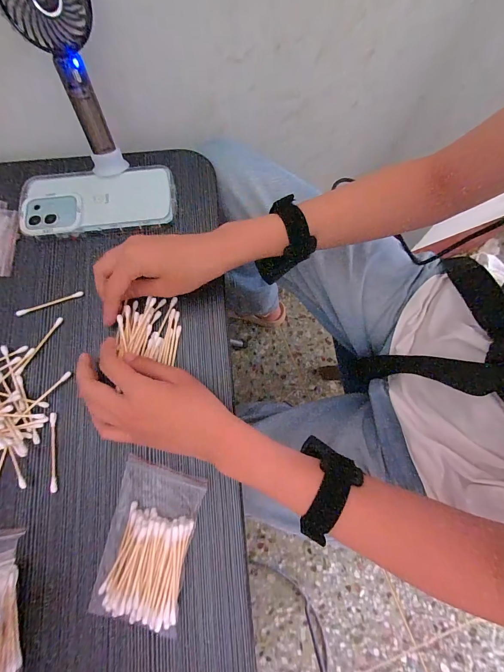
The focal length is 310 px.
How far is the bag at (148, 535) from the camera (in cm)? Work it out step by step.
Edges: (171, 470), (130, 624)
Real size across the line of sight ≈ 13.5 cm
Size in pixels = √((171 - 130)² + (624 - 470)²) = 159 px
Distance = focal length × real size / size in pixels = 310 × 13.5 / 159 = 26.3 cm
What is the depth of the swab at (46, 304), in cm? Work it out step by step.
Edges: (15, 315), (84, 293)
Real size across the line of sight ≈ 7.6 cm
Size in pixels = √((84 - 15)² + (315 - 293)²) = 72 px
Distance = focal length × real size / size in pixels = 310 × 7.6 / 72 = 32.7 cm
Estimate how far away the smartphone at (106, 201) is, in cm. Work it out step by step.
Edges: (18, 209), (175, 194)
Real size across the line of sight ≈ 17.8 cm
Size in pixels = √((175 - 18)² + (209 - 194)²) = 158 px
Distance = focal length × real size / size in pixels = 310 × 17.8 / 158 = 34.9 cm
